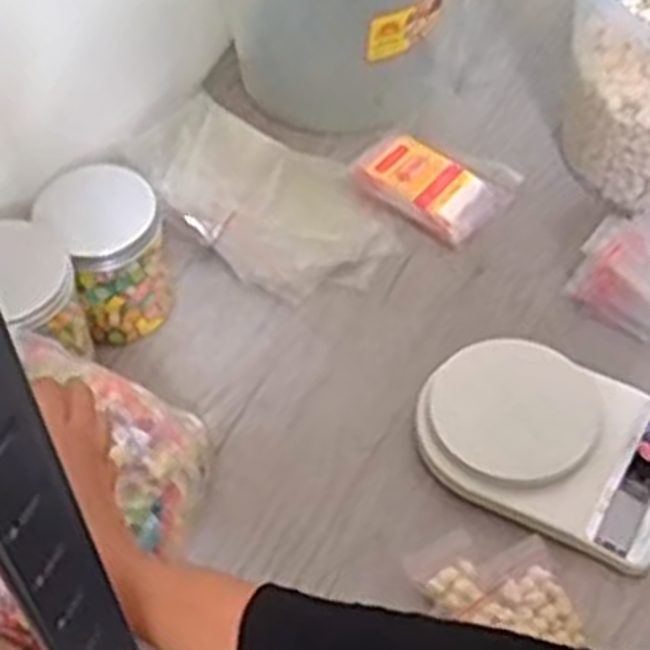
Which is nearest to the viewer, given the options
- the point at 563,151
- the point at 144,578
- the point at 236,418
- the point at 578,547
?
the point at 144,578

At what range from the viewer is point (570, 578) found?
0.746m

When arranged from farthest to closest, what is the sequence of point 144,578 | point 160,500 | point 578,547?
point 578,547 > point 160,500 > point 144,578

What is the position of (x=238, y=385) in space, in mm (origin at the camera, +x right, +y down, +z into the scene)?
(-65, 45, 849)

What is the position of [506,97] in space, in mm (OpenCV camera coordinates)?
(159, -199, 1030)

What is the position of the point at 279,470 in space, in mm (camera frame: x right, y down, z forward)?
(-32, 103, 800)

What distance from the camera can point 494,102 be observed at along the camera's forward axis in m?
1.035

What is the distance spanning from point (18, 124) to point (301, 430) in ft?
0.971

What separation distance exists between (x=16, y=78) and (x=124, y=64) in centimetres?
14.0

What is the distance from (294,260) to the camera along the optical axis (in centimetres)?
89.3

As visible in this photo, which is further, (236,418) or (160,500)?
(236,418)

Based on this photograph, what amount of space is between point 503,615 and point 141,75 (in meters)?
0.521

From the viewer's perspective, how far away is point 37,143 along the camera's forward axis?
83.9cm

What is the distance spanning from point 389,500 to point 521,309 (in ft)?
0.659

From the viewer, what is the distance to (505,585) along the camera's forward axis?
723 millimetres

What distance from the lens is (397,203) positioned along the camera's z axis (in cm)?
92.9

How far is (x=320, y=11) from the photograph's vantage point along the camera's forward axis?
0.960 meters

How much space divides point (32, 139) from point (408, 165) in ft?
0.987

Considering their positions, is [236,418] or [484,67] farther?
[484,67]

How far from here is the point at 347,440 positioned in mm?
809

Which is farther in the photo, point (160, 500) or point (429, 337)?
point (429, 337)

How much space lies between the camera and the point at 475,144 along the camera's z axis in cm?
99.5

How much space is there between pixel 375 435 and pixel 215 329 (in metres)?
0.159
